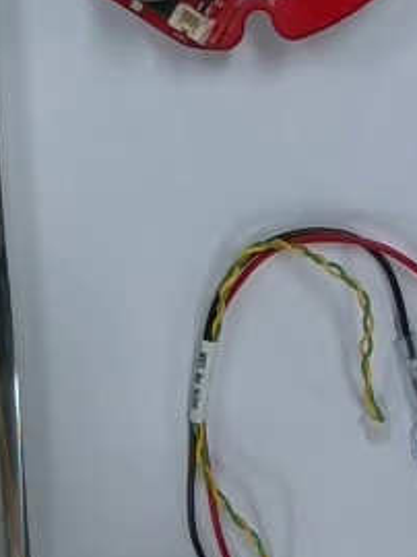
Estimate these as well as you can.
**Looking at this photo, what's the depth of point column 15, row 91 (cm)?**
20.0 centimeters

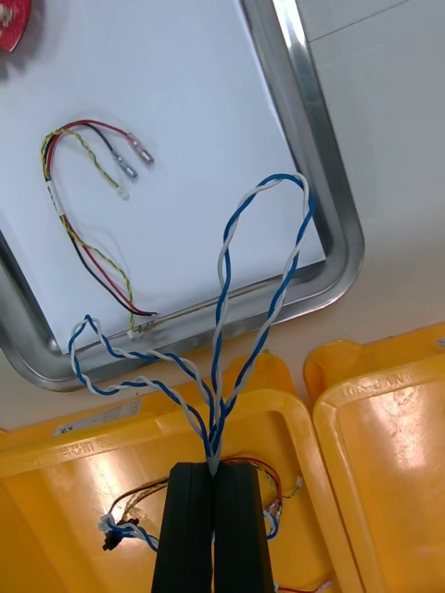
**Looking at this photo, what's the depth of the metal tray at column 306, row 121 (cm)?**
20.8 centimeters

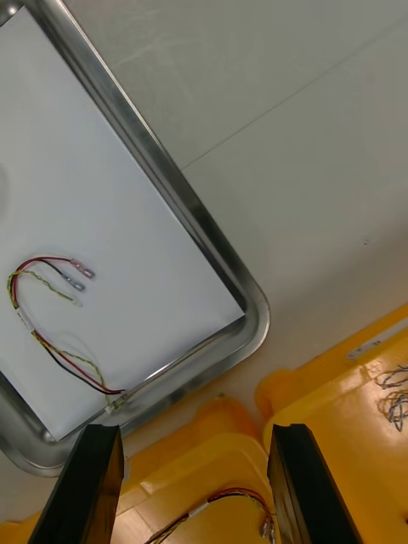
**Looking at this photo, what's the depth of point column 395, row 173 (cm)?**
28.5 centimeters

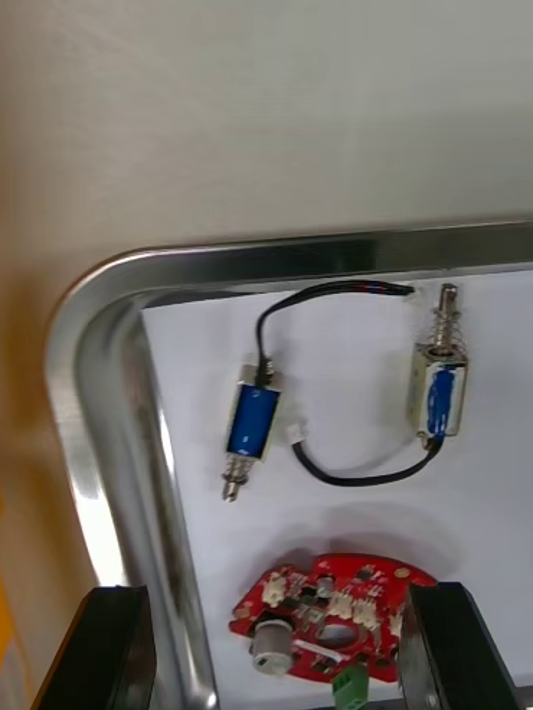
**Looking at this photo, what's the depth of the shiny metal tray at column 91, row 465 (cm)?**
17.9 centimeters

